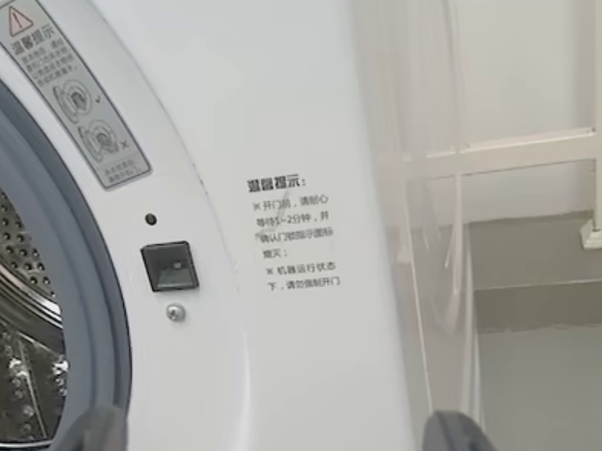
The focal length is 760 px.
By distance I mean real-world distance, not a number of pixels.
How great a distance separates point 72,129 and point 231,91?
7.9 cm

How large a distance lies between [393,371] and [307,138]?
9.9 centimetres

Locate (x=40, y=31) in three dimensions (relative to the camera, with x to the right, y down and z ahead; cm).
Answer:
(-10.1, -7.4, 30.3)

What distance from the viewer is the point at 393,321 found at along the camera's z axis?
297 millimetres

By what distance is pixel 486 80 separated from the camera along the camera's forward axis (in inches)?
46.96

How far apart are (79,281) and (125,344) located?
0.038m

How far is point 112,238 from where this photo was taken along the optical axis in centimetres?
33.0

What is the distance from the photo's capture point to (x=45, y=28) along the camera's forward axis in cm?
30.2

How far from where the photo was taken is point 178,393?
1.156 ft

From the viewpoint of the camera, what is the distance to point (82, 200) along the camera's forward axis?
329mm

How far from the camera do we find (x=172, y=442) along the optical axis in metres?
0.364

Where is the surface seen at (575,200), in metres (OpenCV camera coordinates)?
(0.426, -0.035, 1.247)

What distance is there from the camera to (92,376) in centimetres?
35.6

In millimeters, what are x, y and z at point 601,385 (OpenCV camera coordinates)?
(386, 207, 982)

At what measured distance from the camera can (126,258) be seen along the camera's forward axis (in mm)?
333

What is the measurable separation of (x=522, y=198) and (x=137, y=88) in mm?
1047
